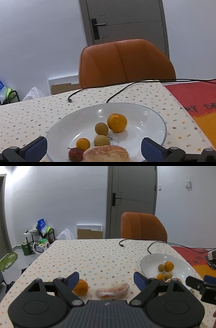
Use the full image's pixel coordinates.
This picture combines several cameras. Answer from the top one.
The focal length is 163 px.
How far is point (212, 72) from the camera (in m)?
0.87
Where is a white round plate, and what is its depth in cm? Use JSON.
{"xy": [151, 122], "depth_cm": 28.0}
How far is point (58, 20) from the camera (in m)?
1.57
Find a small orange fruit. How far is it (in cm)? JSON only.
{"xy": [83, 144], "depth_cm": 26.4}
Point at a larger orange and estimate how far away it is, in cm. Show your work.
Pixel: (117, 123)
Edge pixels: (107, 123), (127, 123)
Size in the image = 127 - 107 = 20 px
True size: about 3.7 cm
Depth = focal length * true size / size in the image = 163 * 3.7 / 20 = 30.2 cm
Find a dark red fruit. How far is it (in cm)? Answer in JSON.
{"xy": [75, 154], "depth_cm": 24.4}
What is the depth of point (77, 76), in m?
1.77
